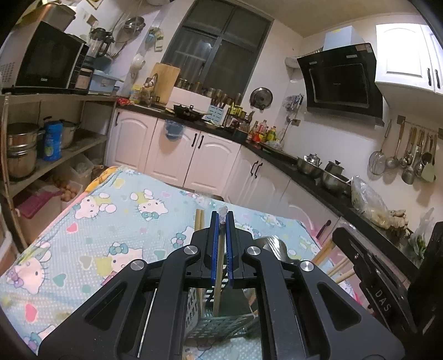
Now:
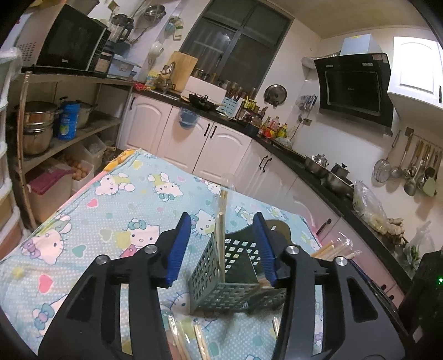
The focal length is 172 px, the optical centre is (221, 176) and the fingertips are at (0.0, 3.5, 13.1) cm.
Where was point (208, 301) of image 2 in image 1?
[197, 332]
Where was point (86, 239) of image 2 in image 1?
[66, 267]
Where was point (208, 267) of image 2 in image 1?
[191, 298]
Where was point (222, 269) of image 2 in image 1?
[200, 307]
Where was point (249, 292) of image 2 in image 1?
[243, 321]
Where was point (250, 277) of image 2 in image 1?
[242, 305]
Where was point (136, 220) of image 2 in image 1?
[118, 244]
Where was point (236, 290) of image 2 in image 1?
[225, 321]
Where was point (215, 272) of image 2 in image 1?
[196, 307]
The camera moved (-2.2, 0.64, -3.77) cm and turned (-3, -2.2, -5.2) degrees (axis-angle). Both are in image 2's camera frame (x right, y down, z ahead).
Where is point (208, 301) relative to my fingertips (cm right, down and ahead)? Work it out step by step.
Same point in image 1: (197, 332)
Lens distortion: too large to triangulate
Depth by eye ~ 18.5 cm
Right of the camera ~ -1.7 cm
Down from the camera ~ 16.7 cm
Offset = (right, down, depth) - fingertips = (-1.7, 16.7, 18.5) - (0.0, 3.5, 13.1) = (-1.7, 13.2, 5.4) cm
Would the fingertips close on that exact spot? no
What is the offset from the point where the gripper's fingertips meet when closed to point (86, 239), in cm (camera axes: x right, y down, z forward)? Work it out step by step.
Same point in image 1: (66, 267)
Lens distortion: too large to triangulate
Depth by eye ~ 21.1 cm
Right of the camera ~ -23.1 cm
Down from the camera ~ 10.7 cm
Offset = (right, down, depth) - fingertips = (-23.1, 10.7, 21.1) - (0.0, 3.5, 13.1) = (-23.1, 7.2, 8.0) cm
Would the fingertips close on that exact spot? no
